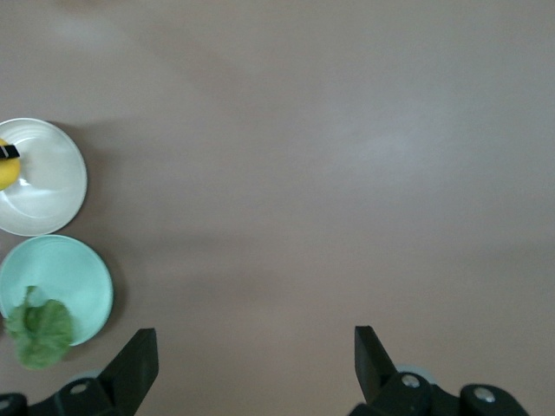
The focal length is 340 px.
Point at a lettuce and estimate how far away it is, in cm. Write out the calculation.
Pixel: (40, 334)
Edges: (10, 310), (67, 351)
Span in pixels = √((67 - 10)² + (351 - 310)²) = 70 px
Physical span ≈ 11.7 cm
Distance = focal length × physical span / span in pixels = 340 × 11.7 / 70 = 56.8 cm
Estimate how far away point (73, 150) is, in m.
0.56
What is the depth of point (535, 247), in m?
0.56
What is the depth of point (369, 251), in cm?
57.0
